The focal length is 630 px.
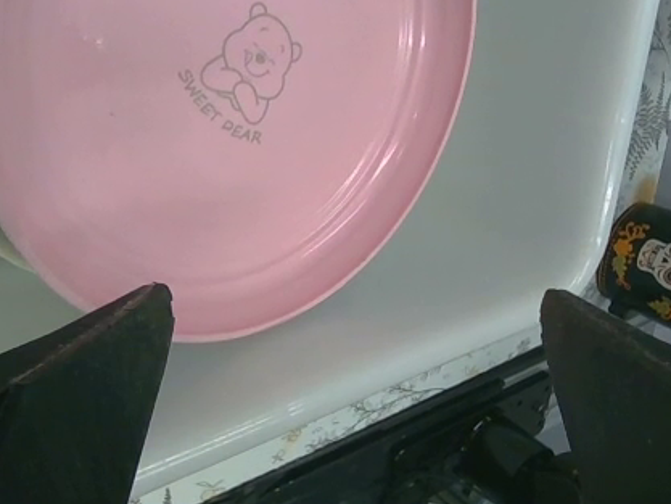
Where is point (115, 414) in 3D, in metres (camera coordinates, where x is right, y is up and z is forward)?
(-0.041, -0.030, 0.120)

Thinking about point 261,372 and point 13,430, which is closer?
point 13,430

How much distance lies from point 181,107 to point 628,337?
158mm

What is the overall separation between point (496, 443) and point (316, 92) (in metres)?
0.383

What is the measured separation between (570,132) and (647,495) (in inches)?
9.64

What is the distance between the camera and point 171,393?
0.733 feet

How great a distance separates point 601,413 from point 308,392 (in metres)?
0.138

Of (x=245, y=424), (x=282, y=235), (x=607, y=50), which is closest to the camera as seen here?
(x=245, y=424)

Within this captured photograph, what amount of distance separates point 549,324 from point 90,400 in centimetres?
9.6

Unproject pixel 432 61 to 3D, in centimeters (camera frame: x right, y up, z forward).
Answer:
(4.1, 8.1, 26.5)

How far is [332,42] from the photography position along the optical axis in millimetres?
240

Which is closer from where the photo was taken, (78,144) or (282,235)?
(78,144)

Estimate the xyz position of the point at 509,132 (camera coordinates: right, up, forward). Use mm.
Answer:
(93, 64, 331)

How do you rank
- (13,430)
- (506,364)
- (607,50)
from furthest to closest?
(506,364) → (607,50) → (13,430)

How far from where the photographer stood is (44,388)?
93mm

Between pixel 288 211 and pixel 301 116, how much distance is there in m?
0.039

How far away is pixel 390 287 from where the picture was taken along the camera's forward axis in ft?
0.965

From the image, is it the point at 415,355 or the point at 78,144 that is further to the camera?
the point at 415,355

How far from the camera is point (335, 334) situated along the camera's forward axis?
0.262 metres

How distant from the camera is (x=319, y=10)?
0.758 ft

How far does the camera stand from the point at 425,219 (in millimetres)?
344

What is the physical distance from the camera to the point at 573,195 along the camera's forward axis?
31.6 centimetres

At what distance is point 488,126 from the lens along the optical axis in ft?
1.113
